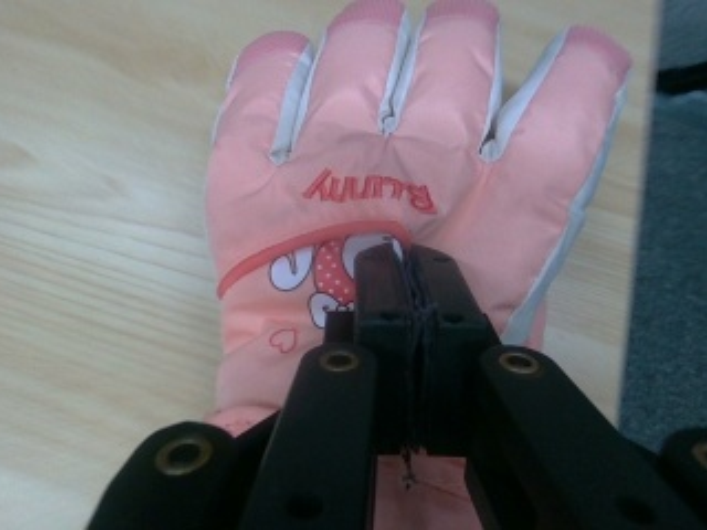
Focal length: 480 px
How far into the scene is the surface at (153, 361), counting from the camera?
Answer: It's about 6.0 in away.
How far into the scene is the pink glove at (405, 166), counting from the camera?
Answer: It's about 5.1 in away.
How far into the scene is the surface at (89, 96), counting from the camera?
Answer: It's about 7.2 in away.
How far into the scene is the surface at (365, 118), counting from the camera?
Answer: It's about 5.5 in away.
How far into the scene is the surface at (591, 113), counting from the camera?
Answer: It's about 5.1 in away.
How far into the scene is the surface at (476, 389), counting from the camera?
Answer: It's about 2.9 in away.
